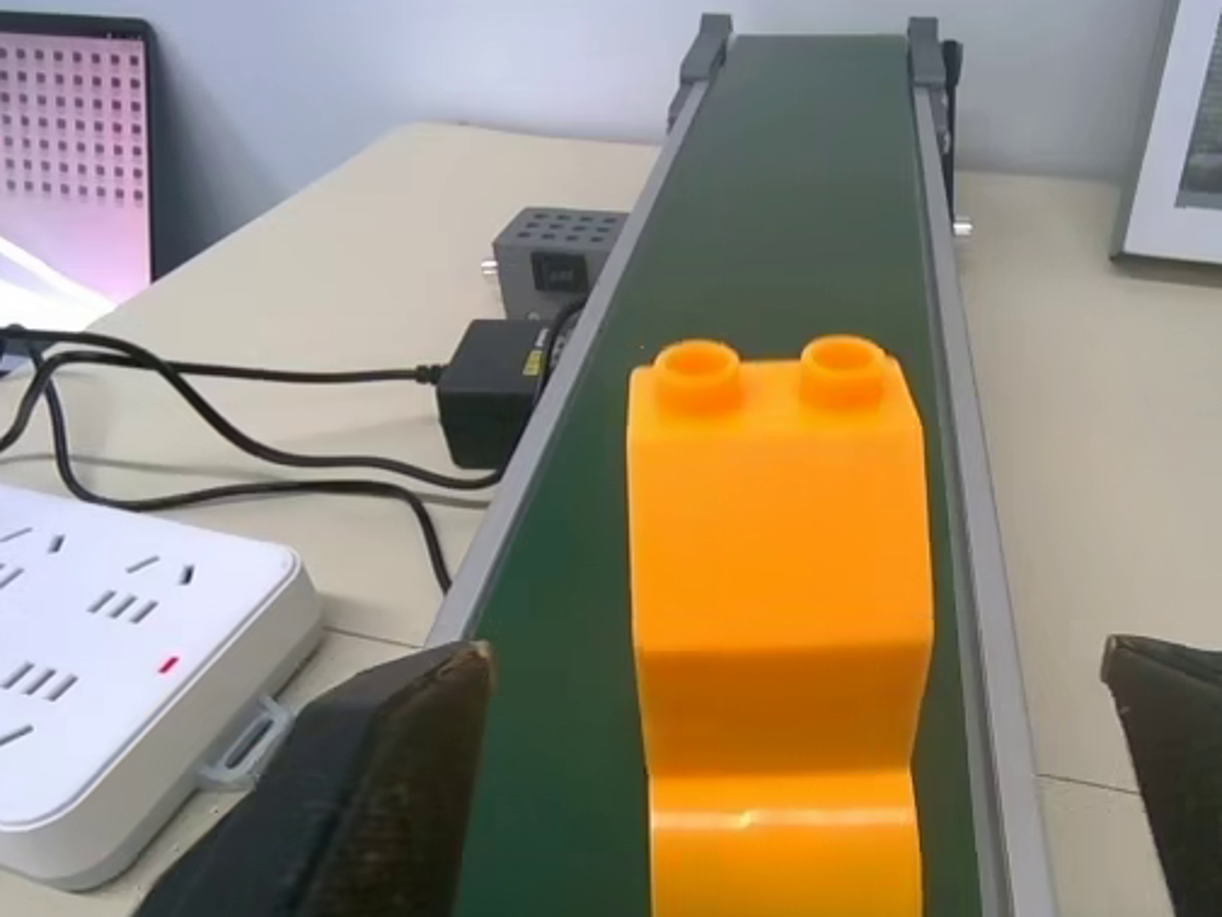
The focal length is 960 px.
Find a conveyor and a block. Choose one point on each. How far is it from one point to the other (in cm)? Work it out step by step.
Conveyor: pixel (792, 221), depth ~ 30.5 cm
Block: pixel (777, 639), depth ~ 10.2 cm
Difference in the image plane ~ 12.3 cm
Depth difference = 30.5 - 10.2 = 20.3 cm
Total distance = sqrt(difference in the image plane**2 + depth difference**2) = sqrt(12.3**2 + 20.3**2) = 23.7 cm
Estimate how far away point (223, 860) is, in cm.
6.1
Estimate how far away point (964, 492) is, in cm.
19.6
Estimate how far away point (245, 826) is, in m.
0.064
